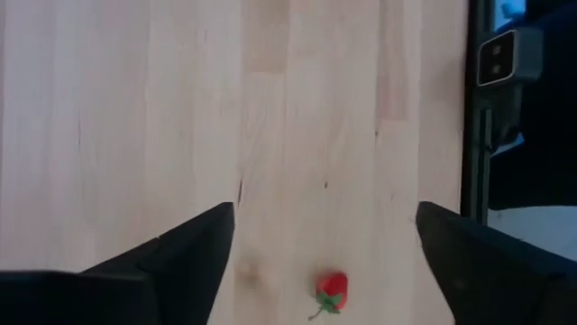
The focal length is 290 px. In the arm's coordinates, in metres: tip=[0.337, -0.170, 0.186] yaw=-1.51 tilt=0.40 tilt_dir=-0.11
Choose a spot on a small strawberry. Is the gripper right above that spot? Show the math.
Small strawberry: pixel (331, 291)
Going straight down, the gripper lands at: (289, 193)
Offset right in the picture: about 0.039 m
Offset up in the picture: about -0.094 m
Picture right, in the arm's axes = (cos(yaw), sin(yaw)) = (cos(-1.51), sin(-1.51)) = (0.061, -0.998)
Picture up, in the arm's axes = (-sin(yaw), cos(yaw)) = (0.998, 0.061)
Move = offset right * picture right + offset up * picture up = 0.039 * (0.061, -0.998) + (-0.094) * (0.998, 0.061) = (-0.091, -0.045) m
Goal = tip + move = (0.337, -0.170) + (-0.091, -0.045) = (0.246, -0.215) m
Distance to move = sqrt((-0.091)^2 + (-0.045)^2) = 0.102 m
Lined up (within 0.02 m)? 0.102 >= 0.02, so no
